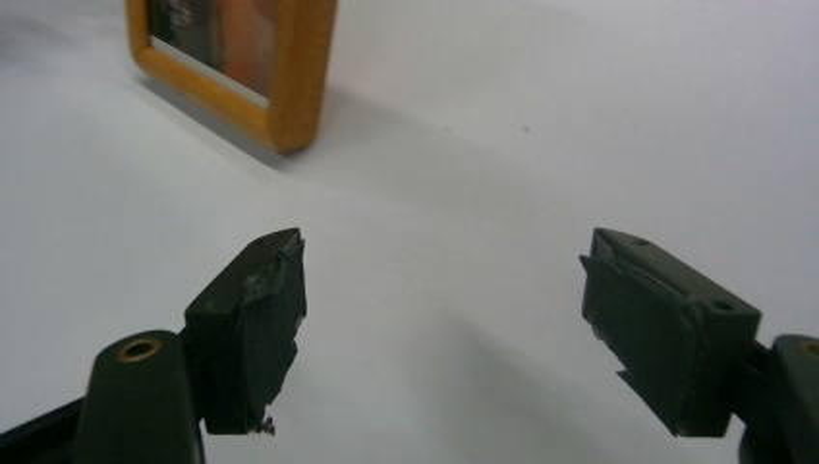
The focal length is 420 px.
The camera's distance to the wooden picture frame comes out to 0.177 meters.
